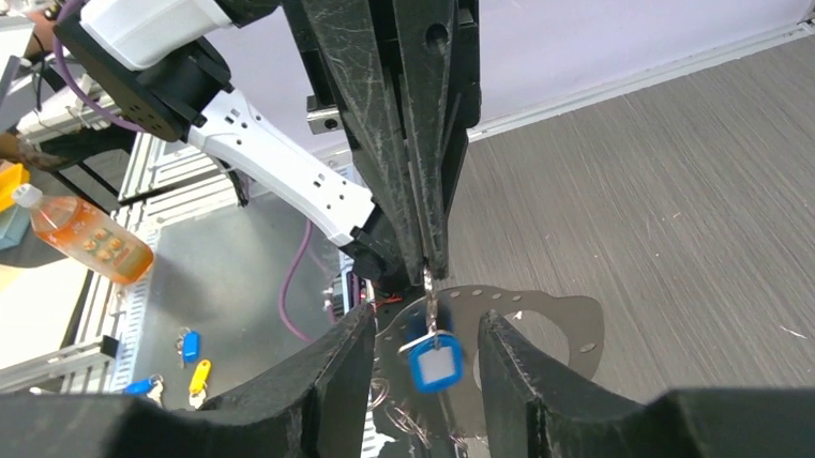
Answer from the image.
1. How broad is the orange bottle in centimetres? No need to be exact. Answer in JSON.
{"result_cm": 8}
